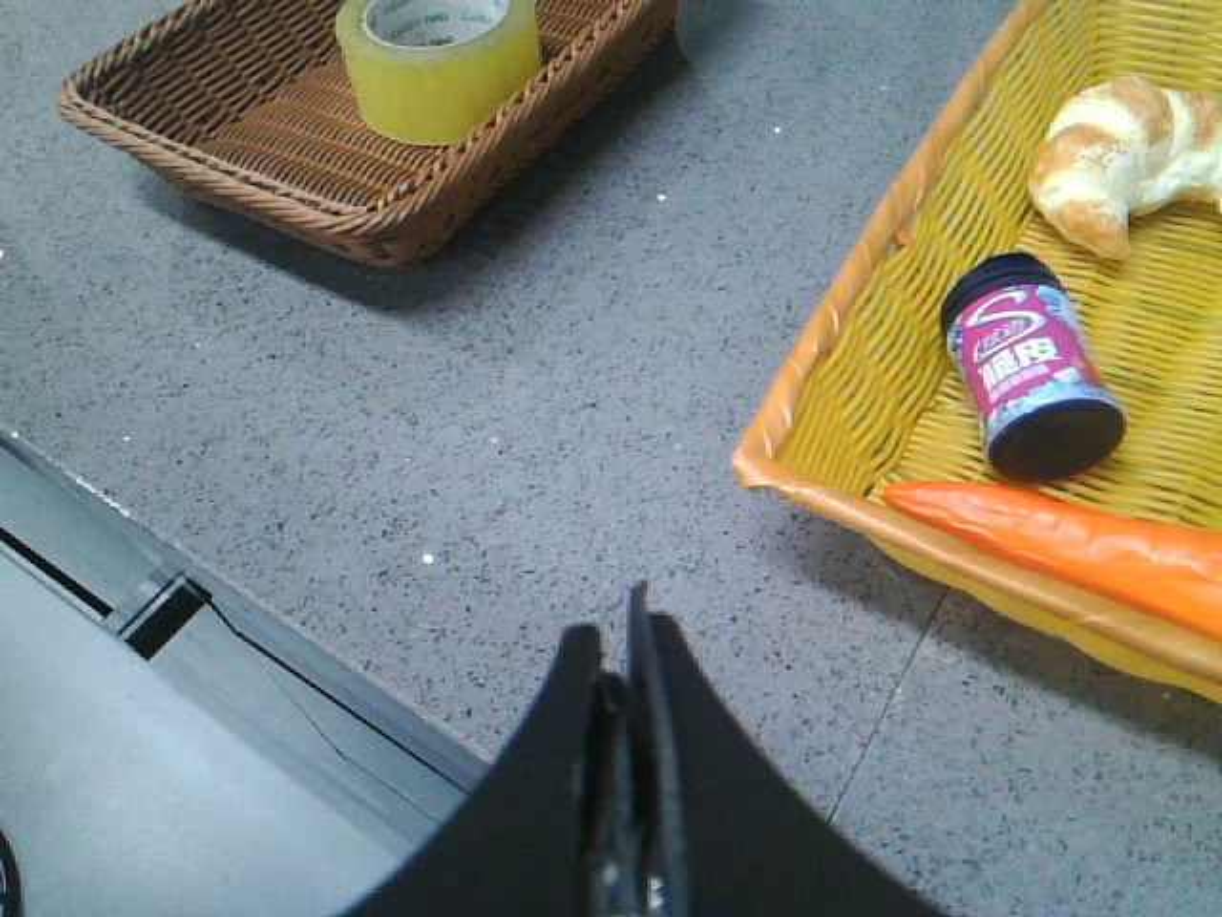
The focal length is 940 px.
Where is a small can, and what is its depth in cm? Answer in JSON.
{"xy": [1051, 415], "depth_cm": 32.8}
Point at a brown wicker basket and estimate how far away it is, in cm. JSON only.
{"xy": [231, 96], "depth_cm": 56.5}
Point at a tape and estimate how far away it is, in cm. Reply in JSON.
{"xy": [434, 65], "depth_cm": 48.8}
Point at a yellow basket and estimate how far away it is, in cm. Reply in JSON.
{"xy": [867, 409], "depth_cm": 36.0}
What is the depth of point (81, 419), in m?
0.439
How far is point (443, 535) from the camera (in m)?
0.381
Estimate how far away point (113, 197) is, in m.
0.547
